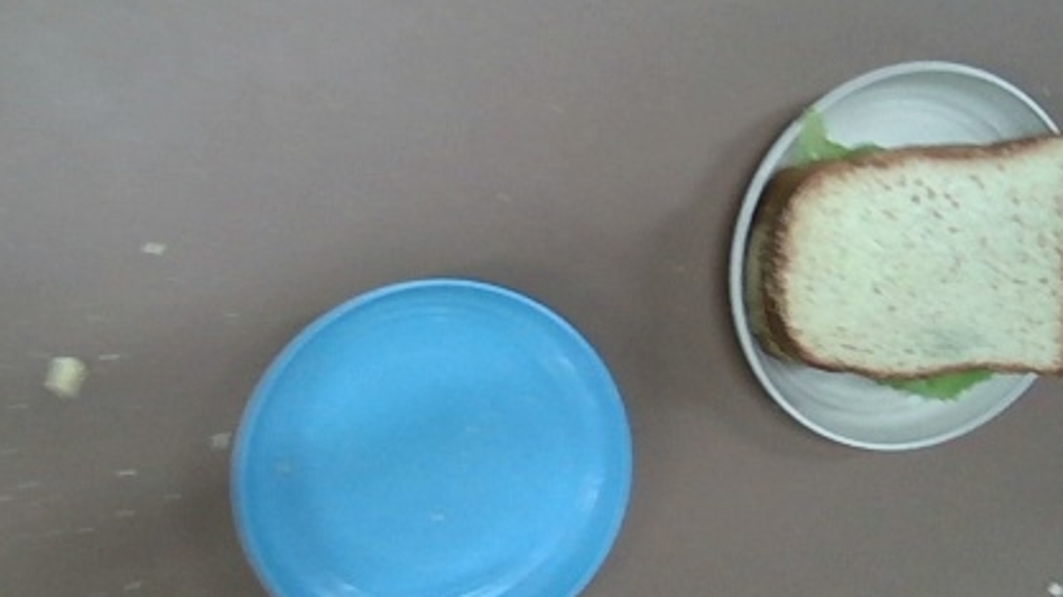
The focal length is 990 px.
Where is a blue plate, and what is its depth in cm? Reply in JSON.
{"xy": [432, 460], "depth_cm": 51.2}
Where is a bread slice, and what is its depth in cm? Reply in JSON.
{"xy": [903, 261], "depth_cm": 47.1}
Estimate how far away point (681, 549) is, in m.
0.547
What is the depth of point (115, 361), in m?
0.483
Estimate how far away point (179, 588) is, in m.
0.511
